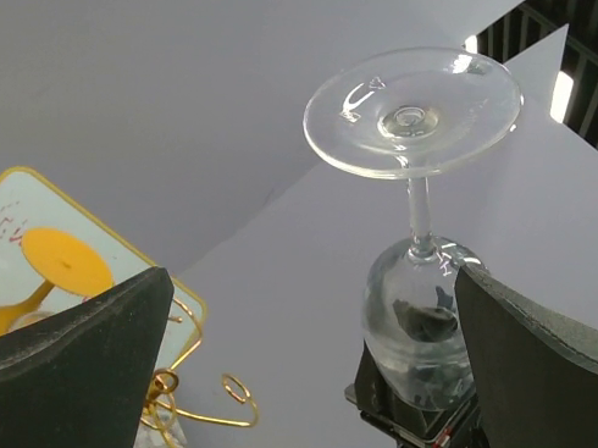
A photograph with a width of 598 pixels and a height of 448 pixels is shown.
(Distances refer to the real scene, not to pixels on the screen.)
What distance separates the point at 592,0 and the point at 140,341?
261.8 cm

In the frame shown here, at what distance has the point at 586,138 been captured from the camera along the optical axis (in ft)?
9.143

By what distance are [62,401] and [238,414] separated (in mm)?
925

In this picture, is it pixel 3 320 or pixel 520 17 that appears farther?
pixel 520 17

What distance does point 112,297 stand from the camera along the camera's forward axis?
120mm

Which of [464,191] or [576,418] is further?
[464,191]

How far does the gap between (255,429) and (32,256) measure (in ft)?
2.253

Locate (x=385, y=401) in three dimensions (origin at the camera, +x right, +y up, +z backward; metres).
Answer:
(0.054, -0.110, -0.294)

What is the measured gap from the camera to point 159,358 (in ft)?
2.396

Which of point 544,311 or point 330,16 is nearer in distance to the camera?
point 544,311

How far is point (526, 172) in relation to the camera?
85.5 cm

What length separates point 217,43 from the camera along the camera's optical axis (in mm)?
686

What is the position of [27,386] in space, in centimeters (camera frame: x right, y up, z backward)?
(-4.6, -2.7, -8.4)

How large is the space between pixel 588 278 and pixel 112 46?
2.623ft

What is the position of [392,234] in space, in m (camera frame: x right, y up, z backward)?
(0.185, -0.022, -0.933)

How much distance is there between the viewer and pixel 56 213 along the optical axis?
64.9 centimetres

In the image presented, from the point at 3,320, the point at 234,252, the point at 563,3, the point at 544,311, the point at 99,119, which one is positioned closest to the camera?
the point at 544,311

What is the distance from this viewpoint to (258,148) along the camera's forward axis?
90.6 centimetres

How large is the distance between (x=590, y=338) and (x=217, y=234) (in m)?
0.997

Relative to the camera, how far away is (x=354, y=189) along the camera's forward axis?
39.27 inches

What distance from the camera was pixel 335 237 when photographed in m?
0.982

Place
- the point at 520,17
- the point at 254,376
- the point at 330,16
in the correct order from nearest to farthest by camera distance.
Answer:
the point at 330,16
the point at 254,376
the point at 520,17

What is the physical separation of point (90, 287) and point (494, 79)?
1.125 ft
